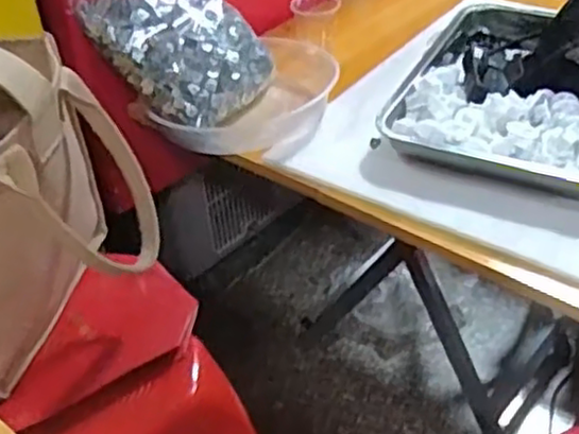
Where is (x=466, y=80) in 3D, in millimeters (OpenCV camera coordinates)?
(197, -151, 838)

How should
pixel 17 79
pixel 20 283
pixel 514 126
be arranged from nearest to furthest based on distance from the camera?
1. pixel 17 79
2. pixel 20 283
3. pixel 514 126

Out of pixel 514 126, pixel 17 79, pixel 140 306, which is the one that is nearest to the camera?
pixel 17 79

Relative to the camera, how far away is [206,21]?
86.2 centimetres

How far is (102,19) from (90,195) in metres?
0.22

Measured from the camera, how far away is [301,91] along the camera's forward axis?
0.93 m

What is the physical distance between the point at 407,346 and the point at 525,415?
0.732 ft

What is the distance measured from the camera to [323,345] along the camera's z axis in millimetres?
1248

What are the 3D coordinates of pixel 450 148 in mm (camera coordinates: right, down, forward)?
(162, -69, 752)

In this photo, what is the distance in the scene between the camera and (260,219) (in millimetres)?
1338

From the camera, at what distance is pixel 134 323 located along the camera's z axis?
650mm

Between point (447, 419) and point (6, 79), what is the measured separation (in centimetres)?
84.1

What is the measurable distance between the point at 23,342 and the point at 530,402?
0.80 m

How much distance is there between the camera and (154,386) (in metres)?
0.61

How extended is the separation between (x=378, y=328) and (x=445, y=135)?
57.6cm

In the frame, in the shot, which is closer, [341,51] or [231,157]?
[231,157]

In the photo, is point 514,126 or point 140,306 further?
point 514,126

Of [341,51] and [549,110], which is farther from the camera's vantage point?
[341,51]

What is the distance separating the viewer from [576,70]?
79.1 cm

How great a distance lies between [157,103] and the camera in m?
0.82

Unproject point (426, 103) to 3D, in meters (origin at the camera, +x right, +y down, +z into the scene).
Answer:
(0.144, -0.119, 0.792)

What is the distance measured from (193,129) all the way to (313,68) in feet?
0.67

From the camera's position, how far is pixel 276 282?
138.1 cm
